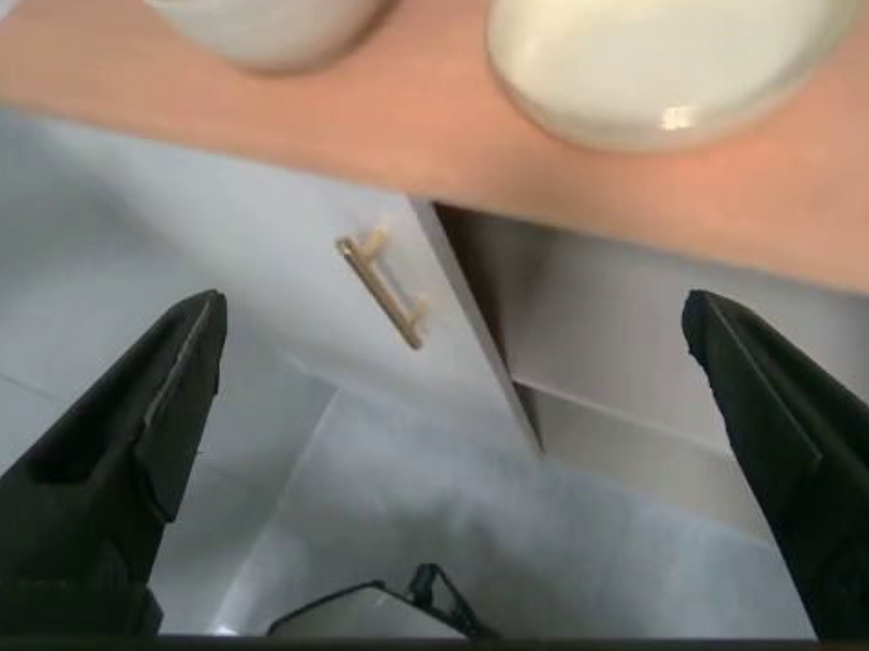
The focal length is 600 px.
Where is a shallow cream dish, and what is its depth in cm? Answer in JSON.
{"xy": [665, 61], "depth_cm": 25.7}
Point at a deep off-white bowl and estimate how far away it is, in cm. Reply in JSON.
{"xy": [271, 22], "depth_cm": 28.2}
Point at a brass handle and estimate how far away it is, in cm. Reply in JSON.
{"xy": [386, 300], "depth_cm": 42.8}
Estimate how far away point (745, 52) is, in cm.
24.7
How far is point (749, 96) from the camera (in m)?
0.228
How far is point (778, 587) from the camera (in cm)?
78.5
